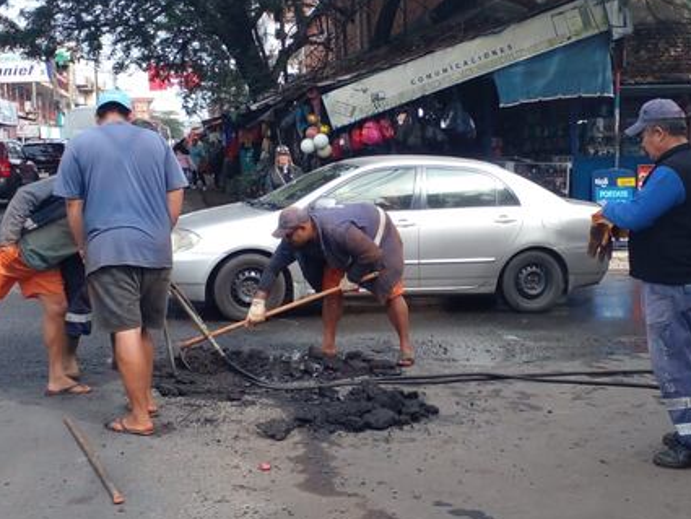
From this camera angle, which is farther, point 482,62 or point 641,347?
point 482,62

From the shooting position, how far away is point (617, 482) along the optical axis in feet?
15.8

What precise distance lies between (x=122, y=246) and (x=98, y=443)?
1.00 meters

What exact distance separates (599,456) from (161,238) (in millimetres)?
2495

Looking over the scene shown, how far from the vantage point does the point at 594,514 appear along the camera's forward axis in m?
4.42

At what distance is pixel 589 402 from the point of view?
6.21 meters

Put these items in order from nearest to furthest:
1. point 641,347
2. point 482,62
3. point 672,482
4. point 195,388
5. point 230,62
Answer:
point 672,482, point 195,388, point 641,347, point 482,62, point 230,62

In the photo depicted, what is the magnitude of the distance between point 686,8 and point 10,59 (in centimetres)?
4007

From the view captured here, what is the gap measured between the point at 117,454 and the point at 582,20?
10.6m

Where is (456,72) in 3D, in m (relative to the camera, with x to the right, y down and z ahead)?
(1.48, -2.50, 13.90)

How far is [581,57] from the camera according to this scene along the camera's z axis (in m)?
14.1

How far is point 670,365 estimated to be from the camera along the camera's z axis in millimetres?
4845

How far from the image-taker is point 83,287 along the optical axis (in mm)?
6494

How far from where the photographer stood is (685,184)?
15.7 ft

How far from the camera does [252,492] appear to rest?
4.70m

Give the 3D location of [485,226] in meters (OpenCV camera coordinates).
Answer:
(1.27, -0.29, 9.46)

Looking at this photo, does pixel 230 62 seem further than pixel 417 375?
Yes

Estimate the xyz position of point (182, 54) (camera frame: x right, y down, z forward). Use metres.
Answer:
(-3.56, -4.49, 22.96)

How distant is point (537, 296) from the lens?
965 centimetres

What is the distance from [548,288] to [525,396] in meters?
3.43

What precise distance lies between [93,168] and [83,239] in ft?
1.26

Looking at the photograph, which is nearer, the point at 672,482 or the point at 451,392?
the point at 672,482

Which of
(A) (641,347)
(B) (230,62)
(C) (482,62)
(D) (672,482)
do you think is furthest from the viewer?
(B) (230,62)
